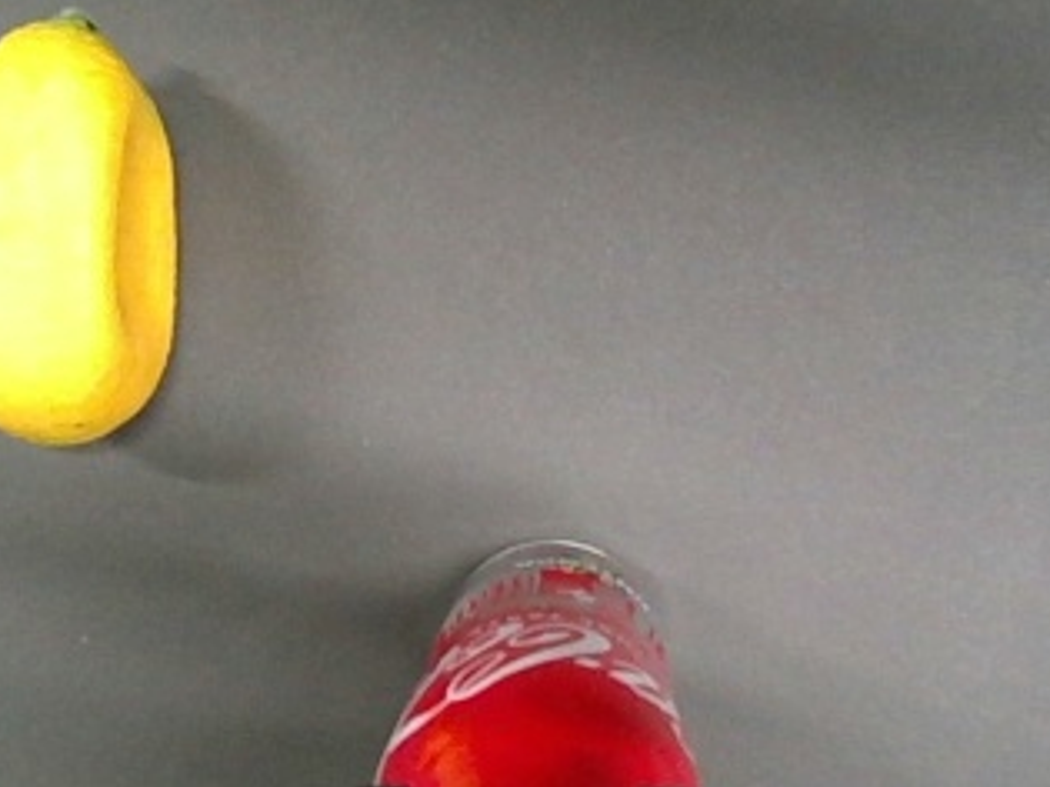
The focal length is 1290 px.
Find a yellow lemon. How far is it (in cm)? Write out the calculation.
Position in the image: (38, 231)
Endpoints: (43, 21), (43, 445)
Apparent size = 445 - 21 = 424 px
True size ≈ 8.4 cm
Distance from the camera = focal length · true size / apparent size = 1290 · 8.4 / 424 = 25.6 cm
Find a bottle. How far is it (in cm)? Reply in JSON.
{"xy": [548, 741], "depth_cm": 17.0}
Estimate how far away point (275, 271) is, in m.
0.295
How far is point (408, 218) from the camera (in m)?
0.296
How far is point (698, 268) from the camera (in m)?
0.300
